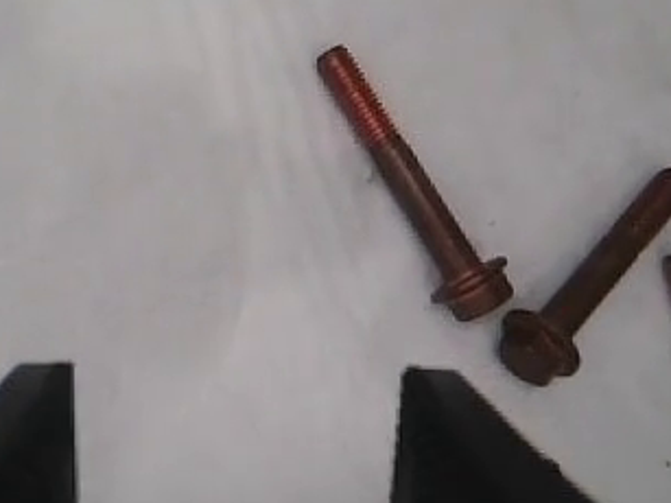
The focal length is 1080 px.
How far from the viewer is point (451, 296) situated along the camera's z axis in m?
0.26

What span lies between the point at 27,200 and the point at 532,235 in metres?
0.13

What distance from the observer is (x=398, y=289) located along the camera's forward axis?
26.4 cm

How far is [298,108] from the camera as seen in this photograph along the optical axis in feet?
0.85

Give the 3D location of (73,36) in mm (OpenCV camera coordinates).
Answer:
(-60, -50, 242)

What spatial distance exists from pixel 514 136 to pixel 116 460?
0.13 meters

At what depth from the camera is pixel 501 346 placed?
0.27 meters

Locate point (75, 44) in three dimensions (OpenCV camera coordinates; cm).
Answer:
(-6.0, -4.7, 24.2)

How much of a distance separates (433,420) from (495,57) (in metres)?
0.19

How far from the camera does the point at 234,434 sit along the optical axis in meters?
0.24

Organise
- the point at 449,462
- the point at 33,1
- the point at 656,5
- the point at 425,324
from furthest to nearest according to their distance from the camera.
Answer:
the point at 656,5
the point at 425,324
the point at 33,1
the point at 449,462

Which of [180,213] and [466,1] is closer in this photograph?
[180,213]

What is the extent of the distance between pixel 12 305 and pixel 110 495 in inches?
1.80

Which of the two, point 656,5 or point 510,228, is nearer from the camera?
point 510,228

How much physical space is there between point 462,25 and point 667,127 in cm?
6.4

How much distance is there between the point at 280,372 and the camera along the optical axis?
0.25 m

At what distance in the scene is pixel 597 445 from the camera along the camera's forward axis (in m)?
0.28

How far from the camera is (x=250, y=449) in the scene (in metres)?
0.25

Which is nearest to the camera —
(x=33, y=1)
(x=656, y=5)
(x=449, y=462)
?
(x=449, y=462)

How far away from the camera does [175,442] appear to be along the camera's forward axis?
24.0cm

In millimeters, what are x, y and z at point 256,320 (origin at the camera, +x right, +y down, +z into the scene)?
(-18, 16, 250)

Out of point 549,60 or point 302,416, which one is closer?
point 302,416

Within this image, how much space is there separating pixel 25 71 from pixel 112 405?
0.253 feet
